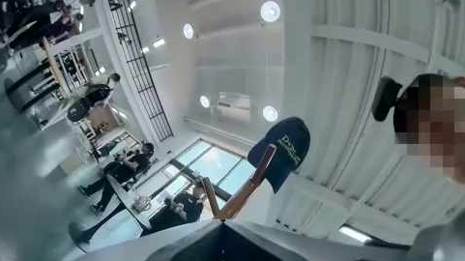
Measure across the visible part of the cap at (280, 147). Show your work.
Real size ≈ 12.6 cm
Edges: (266, 134), (299, 166)
Size in pixels = √((299 − 266)² + (166 − 134)²) = 46 px
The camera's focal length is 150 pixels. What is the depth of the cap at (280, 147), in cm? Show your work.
Depth = focal length × real size / size in pixels = 150 × 12.6 / 46 = 41.1 cm
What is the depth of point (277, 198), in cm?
252.8
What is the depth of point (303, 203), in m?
2.458
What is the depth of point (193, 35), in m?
4.622
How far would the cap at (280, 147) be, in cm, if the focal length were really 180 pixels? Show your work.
Depth = focal length × real size / size in pixels = 180 × 12.6 / 46 = 49.3 cm
